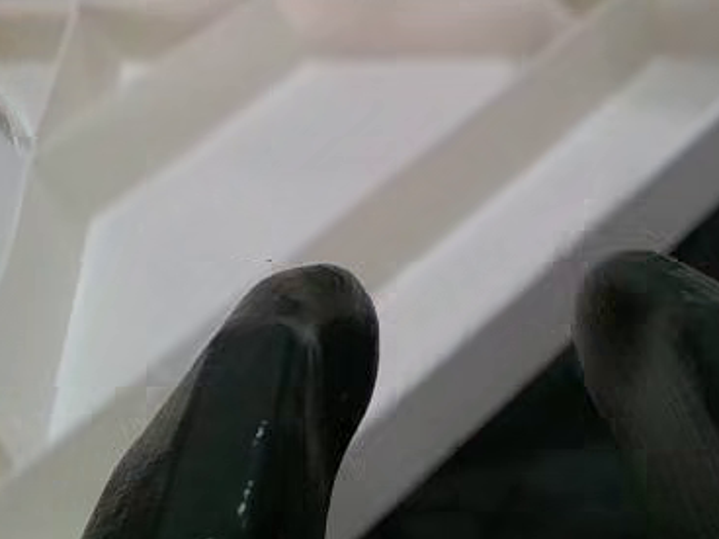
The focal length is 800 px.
20 cm: is the point at (704, 442) farther than that from the camera? Write 1 for yes and 0 for no.
=> 0
5 cm: is the point at (362, 311) farther than that from the camera? Write 1 for yes and 0 for no.
=> 1
16 cm: is the point at (292, 319) farther than that from the camera? Write 1 for yes and 0 for no.
=> 0
3 cm: is the point at (253, 344) farther than that from the camera? Write 1 for yes and 0 for no.
=> 1
10 cm: is the point at (716, 348) farther than that from the camera? Write 1 for yes and 0 for no.
=> 0
Kindly provide the distance between the point at (253, 344) and the point at (362, 311).
=> 2.2 cm or so.
